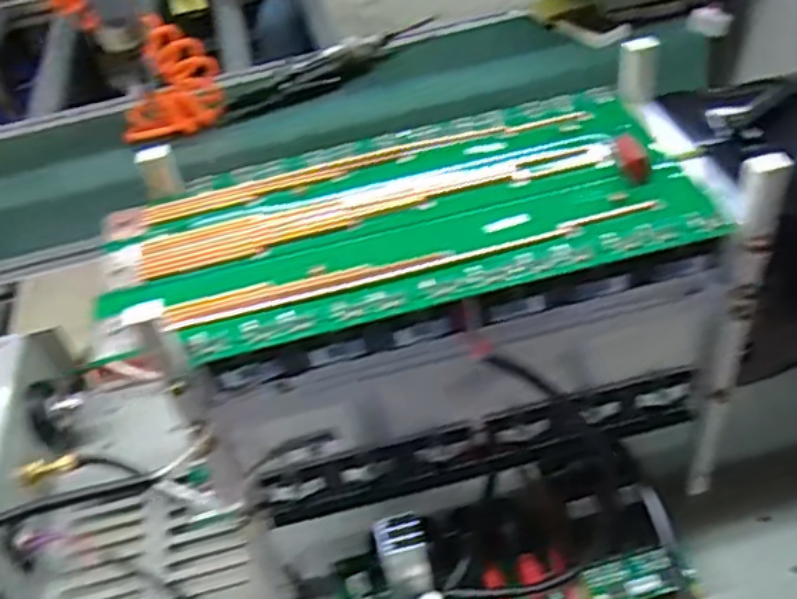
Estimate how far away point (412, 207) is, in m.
0.369
